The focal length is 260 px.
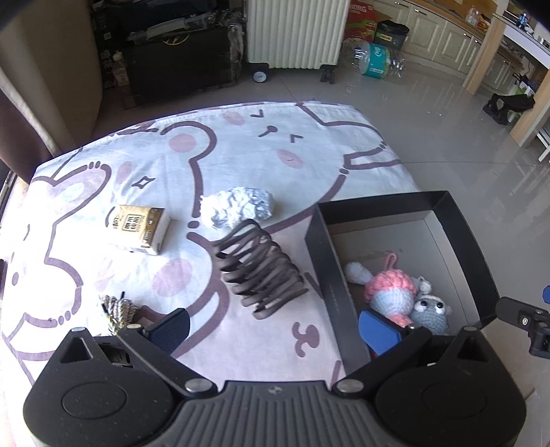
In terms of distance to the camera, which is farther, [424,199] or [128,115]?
[128,115]

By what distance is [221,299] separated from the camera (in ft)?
0.864

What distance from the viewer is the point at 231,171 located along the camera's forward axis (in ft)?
1.141

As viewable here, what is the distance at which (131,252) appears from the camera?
28.0cm

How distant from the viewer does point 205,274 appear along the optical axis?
0.902 ft

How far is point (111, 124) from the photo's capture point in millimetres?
655

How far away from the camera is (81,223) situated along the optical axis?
297 millimetres

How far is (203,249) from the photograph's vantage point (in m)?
0.288

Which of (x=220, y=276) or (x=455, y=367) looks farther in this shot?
(x=220, y=276)

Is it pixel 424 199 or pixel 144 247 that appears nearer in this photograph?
pixel 144 247

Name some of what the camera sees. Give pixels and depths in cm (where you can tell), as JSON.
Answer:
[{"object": "pink-and-white crochet toy", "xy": [388, 289], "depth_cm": 22.8}, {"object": "black box", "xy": [464, 247], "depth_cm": 26.2}, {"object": "gold tissue pack", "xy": [138, 229], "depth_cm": 26.6}, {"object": "crumpled foil ball", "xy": [238, 206], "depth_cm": 27.1}, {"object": "cartoon-print cloth", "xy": [241, 144], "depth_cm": 37.6}, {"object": "dark wire rack", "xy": [257, 271]}]

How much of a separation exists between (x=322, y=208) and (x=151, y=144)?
308 mm

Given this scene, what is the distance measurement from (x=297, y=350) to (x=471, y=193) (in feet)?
2.577

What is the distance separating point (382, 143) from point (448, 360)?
1.456 ft

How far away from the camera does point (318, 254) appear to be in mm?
261

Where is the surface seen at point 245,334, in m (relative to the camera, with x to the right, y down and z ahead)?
(-0.028, 0.084, 0.249)

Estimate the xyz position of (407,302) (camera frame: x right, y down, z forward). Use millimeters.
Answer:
(129, 49, 221)

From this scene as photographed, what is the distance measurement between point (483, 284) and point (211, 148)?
1.402 ft
